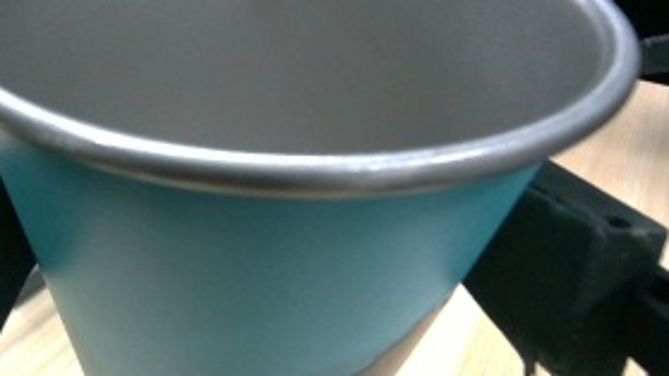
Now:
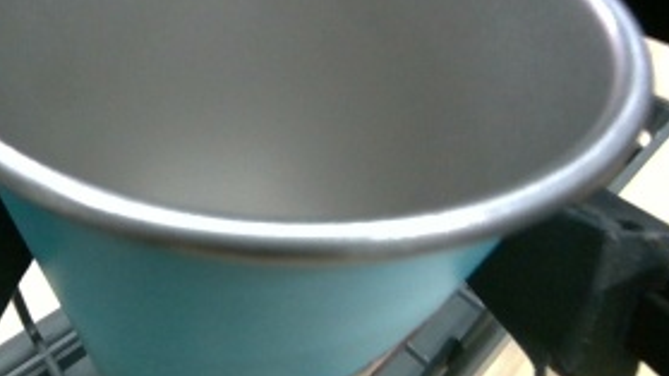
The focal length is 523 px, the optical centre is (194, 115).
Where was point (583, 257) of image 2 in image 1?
on the gripper
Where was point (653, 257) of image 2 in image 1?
on the gripper
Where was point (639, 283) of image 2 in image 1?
on the gripper
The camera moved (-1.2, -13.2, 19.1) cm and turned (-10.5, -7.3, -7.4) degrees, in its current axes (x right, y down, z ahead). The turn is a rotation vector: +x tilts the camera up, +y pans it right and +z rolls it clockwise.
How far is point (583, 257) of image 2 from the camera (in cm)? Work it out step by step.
Match in image 1: it moves with the camera, so can't triangulate
Depth by eye ≈ 6.6 cm
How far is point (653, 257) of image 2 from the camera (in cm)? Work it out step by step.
Match in image 1: it moves with the camera, so can't triangulate
Depth by eye ≈ 6.3 cm
